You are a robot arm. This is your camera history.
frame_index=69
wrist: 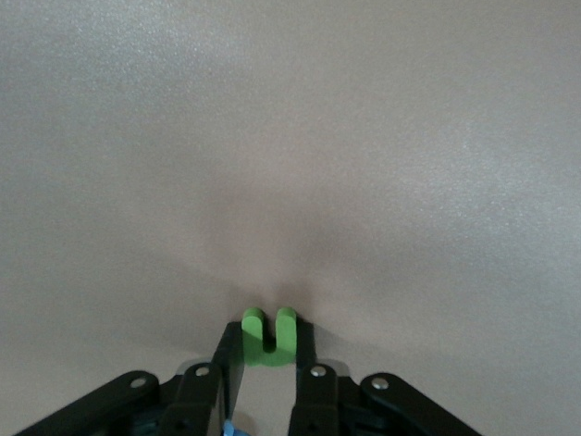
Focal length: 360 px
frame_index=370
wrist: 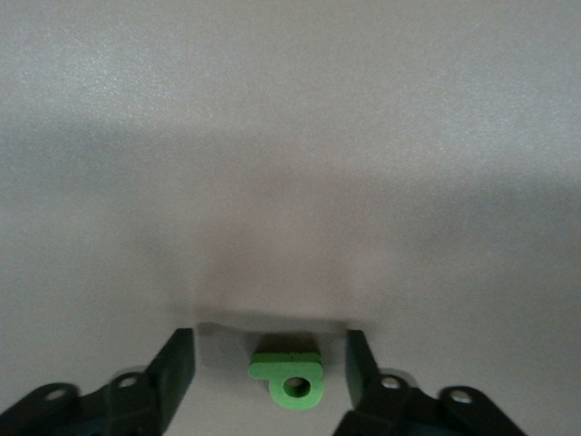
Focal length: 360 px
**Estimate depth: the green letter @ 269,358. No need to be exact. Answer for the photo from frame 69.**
Approx. 6 inches.

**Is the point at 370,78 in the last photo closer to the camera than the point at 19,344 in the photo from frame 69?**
Yes.

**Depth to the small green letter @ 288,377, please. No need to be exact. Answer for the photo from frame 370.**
Approx. 6 inches.

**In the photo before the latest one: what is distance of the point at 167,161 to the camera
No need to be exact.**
Approx. 6 inches.

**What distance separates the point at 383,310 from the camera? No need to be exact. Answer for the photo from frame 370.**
Approx. 6 inches.

